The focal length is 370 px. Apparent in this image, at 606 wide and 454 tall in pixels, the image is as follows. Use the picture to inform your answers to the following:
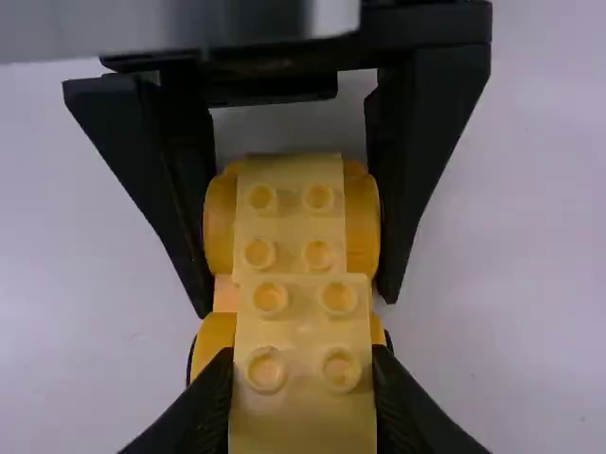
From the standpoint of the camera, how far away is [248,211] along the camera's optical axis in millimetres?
106

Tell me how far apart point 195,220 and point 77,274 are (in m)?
0.07

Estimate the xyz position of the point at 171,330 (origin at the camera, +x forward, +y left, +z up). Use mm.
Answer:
(138, 49, -37)

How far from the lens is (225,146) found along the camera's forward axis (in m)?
0.16

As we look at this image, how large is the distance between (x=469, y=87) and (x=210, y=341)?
0.09 meters

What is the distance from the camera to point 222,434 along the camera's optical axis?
0.255 feet

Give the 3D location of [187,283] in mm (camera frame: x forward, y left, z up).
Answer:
(116, 37, -16)

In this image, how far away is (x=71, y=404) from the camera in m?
0.13

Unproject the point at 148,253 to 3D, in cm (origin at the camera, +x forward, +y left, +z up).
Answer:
(14.8, 6.2, -0.9)

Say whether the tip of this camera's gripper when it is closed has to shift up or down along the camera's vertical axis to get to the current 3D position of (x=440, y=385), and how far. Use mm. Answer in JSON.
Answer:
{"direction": "down", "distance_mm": 19}

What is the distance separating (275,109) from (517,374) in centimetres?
14.2

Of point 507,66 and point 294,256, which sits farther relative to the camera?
point 507,66

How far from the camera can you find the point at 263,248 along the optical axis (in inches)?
4.00

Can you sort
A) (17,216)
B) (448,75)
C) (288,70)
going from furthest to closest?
(17,216), (288,70), (448,75)

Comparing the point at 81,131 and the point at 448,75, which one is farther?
the point at 81,131

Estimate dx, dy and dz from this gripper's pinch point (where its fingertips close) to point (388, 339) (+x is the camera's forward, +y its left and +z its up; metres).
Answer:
(0.025, -0.027, 0.000)

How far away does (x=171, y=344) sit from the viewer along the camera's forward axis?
0.14 metres

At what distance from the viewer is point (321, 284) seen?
0.298 ft

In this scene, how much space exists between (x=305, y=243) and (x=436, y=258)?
6.5 cm

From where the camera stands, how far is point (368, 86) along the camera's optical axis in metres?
0.17

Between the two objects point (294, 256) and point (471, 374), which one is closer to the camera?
point (294, 256)

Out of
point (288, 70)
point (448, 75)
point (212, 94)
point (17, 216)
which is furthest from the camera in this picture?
point (17, 216)

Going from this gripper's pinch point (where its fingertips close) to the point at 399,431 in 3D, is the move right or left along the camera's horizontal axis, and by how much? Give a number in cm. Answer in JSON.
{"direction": "right", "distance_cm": 1.7}

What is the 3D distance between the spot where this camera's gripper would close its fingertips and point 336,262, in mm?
28

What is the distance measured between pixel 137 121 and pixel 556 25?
0.19 metres

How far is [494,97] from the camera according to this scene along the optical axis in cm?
16.3

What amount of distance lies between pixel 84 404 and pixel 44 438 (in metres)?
0.02
